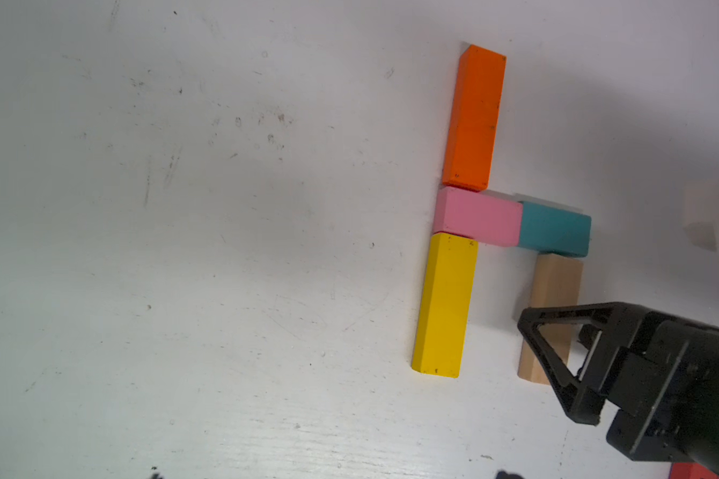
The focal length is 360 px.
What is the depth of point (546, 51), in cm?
27.1
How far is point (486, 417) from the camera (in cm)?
26.4
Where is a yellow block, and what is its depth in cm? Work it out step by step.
Position in the image: (452, 250)
Edge pixels: (422, 301), (468, 308)
Span in pixels = √((468 − 422)² + (308 − 301)²) = 47 px
True span ≈ 3.2 cm
Distance = focal length × true span ÷ span in pixels = 360 × 3.2 ÷ 47 = 24.5 cm
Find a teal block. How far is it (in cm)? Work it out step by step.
Position in the image: (556, 230)
Edge pixels: (551, 252), (557, 208)
Span in pixels = √((557 − 551)² + (252 − 208)²) = 44 px
True span ≈ 3.0 cm
Distance = focal length × true span ÷ span in pixels = 360 × 3.0 ÷ 44 = 24.5 cm
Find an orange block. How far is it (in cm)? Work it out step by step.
Position in the image: (481, 65)
Edge pixels: (463, 187), (485, 49)
Span in pixels = √((485 − 463)² + (187 − 49)²) = 140 px
True span ≈ 9.0 cm
Distance = focal length × true span ÷ span in pixels = 360 × 9.0 ÷ 140 = 23.1 cm
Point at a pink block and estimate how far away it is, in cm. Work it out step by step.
Position in the image: (474, 215)
Edge pixels: (436, 209), (520, 224)
Span in pixels = √((520 − 436)² + (224 − 209)²) = 85 px
True span ≈ 6.1 cm
Distance = focal length × true span ÷ span in pixels = 360 × 6.1 ÷ 85 = 25.8 cm
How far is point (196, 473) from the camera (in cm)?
22.2
